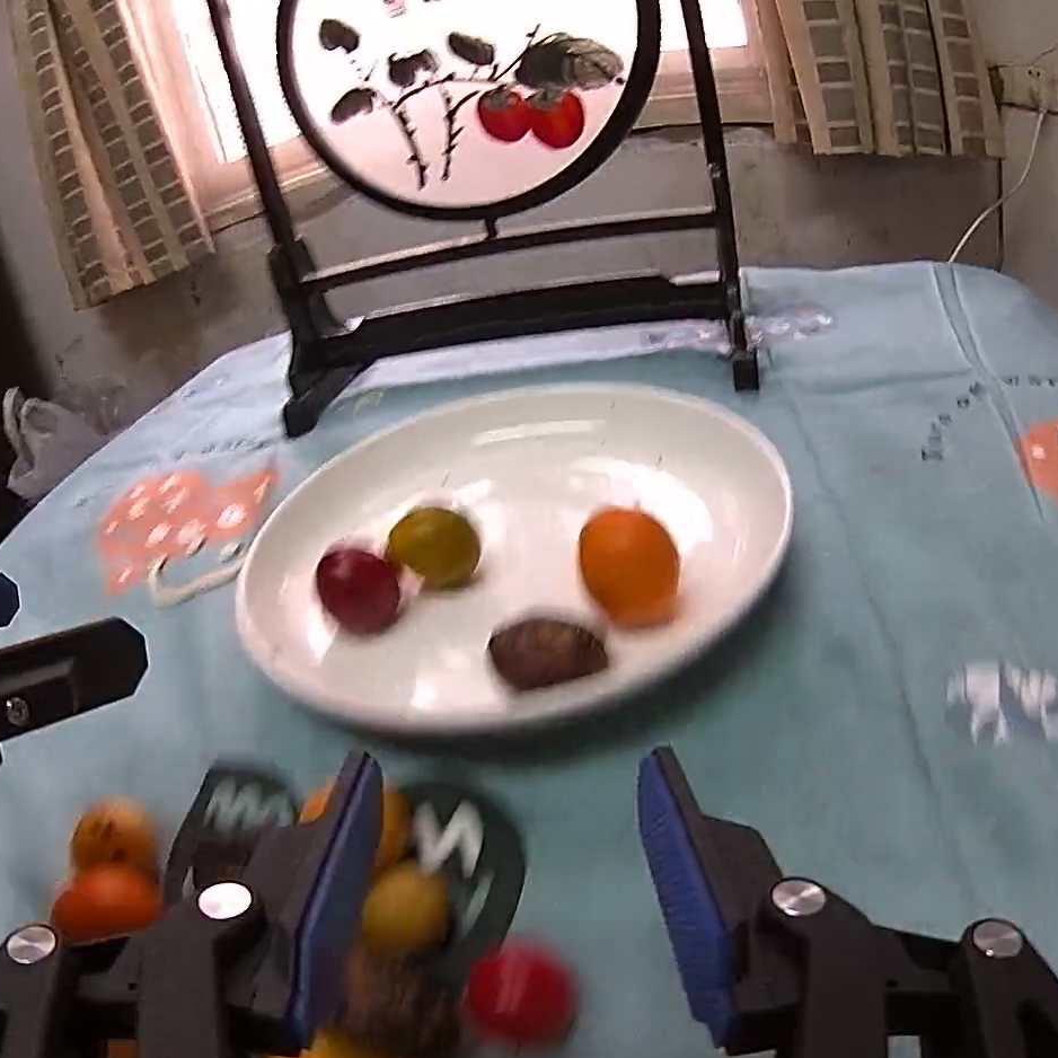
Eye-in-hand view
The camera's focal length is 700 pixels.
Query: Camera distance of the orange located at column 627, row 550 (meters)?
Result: Approximately 0.248 m.
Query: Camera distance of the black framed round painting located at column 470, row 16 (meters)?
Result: Approximately 0.348 m.
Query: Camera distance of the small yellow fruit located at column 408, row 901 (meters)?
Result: Approximately 0.184 m.
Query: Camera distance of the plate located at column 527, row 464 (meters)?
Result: Approximately 0.387 m.
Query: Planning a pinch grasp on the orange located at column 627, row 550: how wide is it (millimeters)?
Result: About 37 mm across.
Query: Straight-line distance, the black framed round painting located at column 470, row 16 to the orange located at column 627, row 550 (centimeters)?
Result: Somewhere around 39.4 cm.
